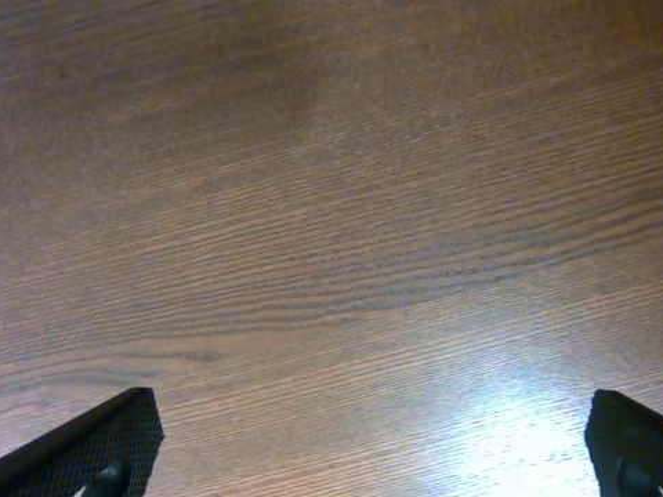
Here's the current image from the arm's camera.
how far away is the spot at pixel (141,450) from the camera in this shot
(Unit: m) 0.093 m
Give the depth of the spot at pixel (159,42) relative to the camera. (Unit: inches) 9.4 in
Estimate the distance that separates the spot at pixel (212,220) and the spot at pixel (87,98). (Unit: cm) 9.0 cm
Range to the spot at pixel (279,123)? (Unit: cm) 23.8 cm
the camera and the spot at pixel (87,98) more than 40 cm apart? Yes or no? No
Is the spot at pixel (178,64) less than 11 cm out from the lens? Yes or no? No
